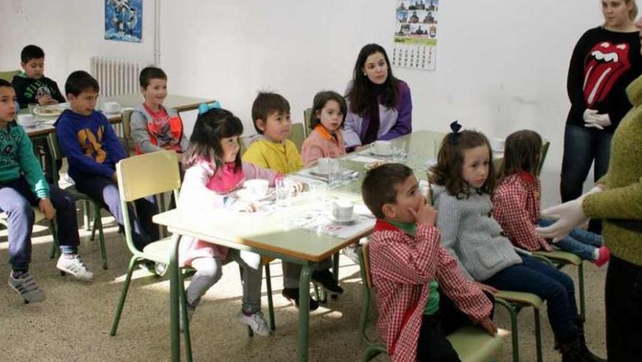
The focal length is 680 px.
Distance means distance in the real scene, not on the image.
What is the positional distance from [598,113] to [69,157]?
2.96 m

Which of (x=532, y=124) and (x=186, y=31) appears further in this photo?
(x=186, y=31)

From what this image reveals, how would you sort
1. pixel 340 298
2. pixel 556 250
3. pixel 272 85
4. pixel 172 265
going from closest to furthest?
1. pixel 172 265
2. pixel 556 250
3. pixel 340 298
4. pixel 272 85

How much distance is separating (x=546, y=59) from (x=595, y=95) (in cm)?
77

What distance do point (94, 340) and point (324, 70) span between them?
10.4 feet

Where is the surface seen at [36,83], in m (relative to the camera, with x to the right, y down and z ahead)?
(-2.10, -0.72, 5.01)

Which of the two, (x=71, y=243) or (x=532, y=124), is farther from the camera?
(x=532, y=124)

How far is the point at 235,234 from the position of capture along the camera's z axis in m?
2.27

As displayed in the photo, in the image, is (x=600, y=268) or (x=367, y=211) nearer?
(x=367, y=211)

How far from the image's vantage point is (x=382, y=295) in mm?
2081

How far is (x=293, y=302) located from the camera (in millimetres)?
3314

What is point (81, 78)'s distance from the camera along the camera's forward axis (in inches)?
148

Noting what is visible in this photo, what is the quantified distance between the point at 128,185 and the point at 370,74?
1771 mm

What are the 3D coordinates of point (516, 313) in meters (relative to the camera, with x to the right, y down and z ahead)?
(0.68, 0.46, 2.36)

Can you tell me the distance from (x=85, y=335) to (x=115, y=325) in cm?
13

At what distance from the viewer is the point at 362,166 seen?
3.38m

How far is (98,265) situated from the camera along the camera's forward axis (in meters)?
3.76

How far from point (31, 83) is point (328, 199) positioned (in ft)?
10.5

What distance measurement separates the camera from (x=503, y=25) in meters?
4.65

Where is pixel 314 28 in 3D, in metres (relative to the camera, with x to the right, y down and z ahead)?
(-0.05, -1.22, 5.46)

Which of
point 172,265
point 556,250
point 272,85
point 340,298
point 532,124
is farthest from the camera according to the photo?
point 272,85

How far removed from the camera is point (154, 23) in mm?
6268

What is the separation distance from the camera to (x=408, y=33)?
198 inches
